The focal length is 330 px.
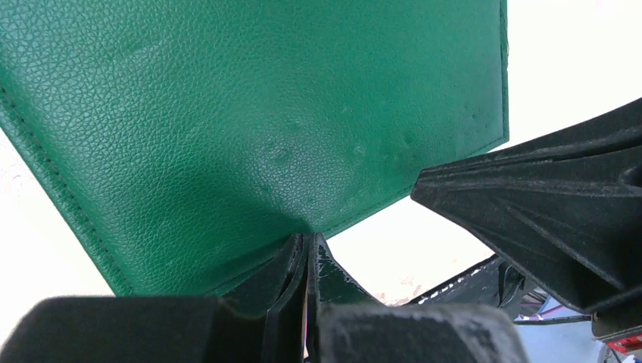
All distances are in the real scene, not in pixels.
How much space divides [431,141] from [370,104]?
0.150 ft

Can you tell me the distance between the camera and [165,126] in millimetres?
112

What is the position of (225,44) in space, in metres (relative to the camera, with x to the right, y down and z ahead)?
(-0.035, -0.050, 0.114)

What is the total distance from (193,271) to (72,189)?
0.051 meters

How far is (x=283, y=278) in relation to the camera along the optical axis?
0.291 feet

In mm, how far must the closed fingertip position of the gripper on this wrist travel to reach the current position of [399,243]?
190

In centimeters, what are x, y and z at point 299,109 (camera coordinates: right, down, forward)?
(-1.1, -3.1, 13.4)

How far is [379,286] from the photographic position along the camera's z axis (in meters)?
0.321

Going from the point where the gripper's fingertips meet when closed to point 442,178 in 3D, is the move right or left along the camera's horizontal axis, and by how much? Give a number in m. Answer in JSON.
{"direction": "right", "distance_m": 0.057}

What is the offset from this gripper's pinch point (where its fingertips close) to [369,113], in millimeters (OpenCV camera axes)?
(28, -58, 3)

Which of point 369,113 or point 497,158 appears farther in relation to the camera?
point 369,113

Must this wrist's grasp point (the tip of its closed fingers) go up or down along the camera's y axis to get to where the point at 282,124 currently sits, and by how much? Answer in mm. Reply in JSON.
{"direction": "up", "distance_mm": 49}

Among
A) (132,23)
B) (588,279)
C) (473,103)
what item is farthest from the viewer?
(473,103)

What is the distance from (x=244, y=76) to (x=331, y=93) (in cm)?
3.8

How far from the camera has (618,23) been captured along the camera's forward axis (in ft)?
1.340

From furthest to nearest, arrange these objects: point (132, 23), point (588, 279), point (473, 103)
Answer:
1. point (473, 103)
2. point (588, 279)
3. point (132, 23)

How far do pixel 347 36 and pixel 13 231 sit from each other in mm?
196

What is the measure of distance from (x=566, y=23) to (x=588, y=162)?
1.181 ft

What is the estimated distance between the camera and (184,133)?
0.377 ft

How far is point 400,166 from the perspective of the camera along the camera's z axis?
16.8 cm

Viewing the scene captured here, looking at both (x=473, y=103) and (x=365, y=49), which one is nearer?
(x=365, y=49)

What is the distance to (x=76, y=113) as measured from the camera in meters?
0.099

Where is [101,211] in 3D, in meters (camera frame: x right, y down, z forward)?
(-0.076, 0.009, 0.109)

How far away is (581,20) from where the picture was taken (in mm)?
368

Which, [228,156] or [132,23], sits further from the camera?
[228,156]

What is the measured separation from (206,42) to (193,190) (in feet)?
0.172

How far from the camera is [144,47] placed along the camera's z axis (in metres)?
0.103
